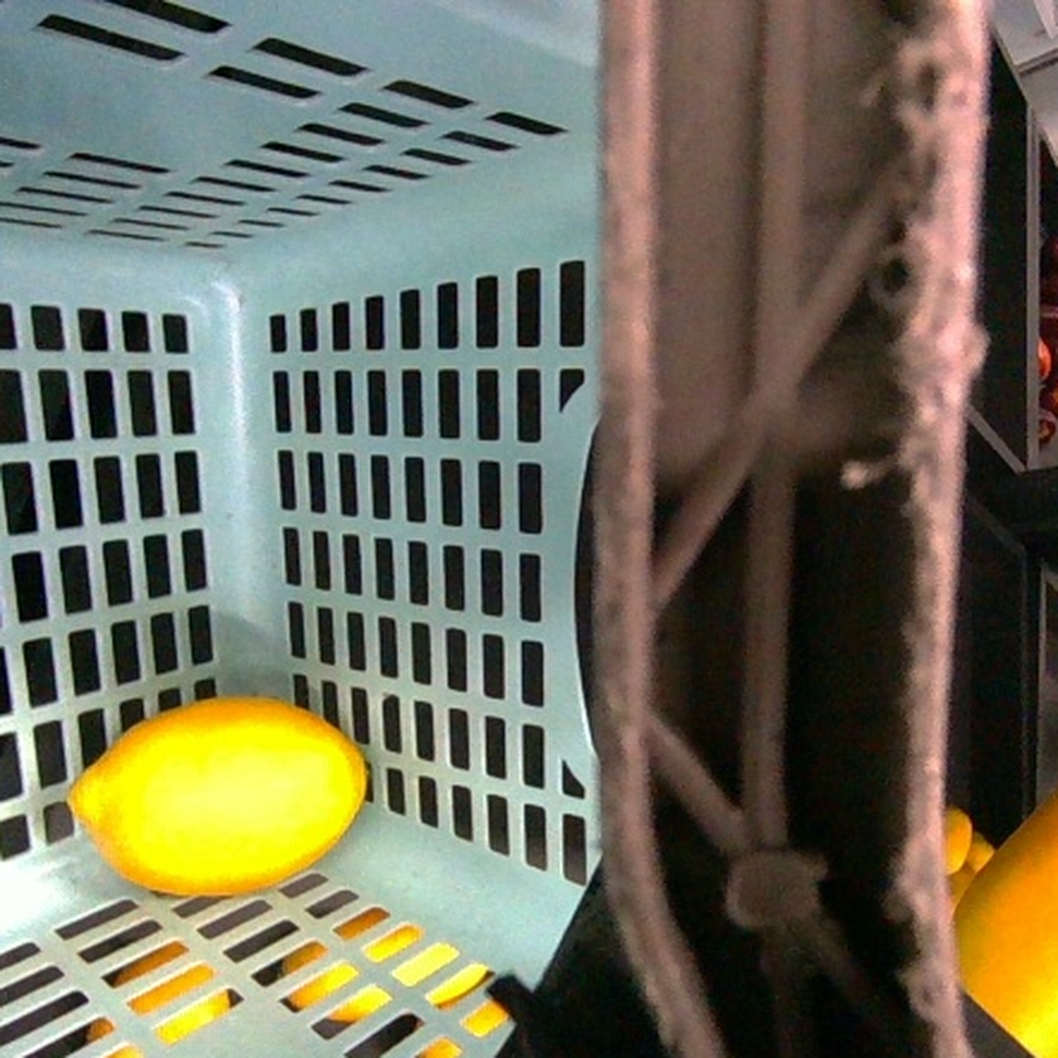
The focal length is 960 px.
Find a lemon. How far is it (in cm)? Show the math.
Pixel: (219, 795)
Endpoints: (180, 709), (268, 884)
Span in pixels = sqrt((268 - 180)^2 + (884 - 709)^2) = 196 px
Physical span: about 6.3 cm
Depth = focal length * physical span / span in pixels = 960 * 6.3 / 196 = 30.9 cm
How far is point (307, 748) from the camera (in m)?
0.317
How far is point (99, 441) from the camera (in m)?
0.300
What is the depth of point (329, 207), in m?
0.261
